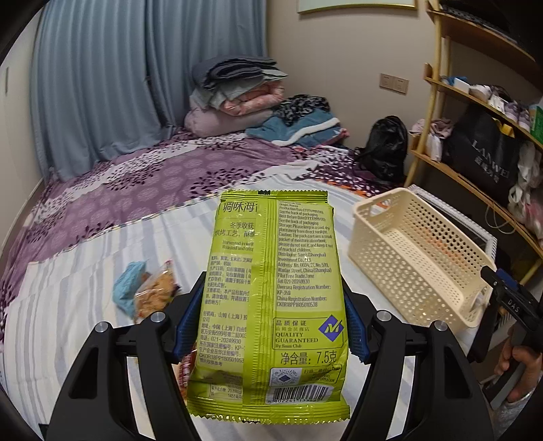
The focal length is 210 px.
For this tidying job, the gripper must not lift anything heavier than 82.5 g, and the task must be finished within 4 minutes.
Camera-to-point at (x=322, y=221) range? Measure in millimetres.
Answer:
113 millimeters
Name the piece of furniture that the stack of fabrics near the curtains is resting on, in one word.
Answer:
Bed
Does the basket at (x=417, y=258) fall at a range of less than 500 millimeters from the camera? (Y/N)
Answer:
Y
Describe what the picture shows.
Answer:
A black two-fingered gripper is around a bright green printed package above a bed, with stacked fabrics, a few small packets, a white box and shelves around it.
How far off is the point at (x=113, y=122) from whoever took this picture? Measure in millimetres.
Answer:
973 millimeters
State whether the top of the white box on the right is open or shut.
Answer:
Open
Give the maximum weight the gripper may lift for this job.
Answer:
The gripper may lift at most 82.5 g.
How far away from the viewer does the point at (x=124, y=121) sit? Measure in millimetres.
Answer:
1019 millimeters
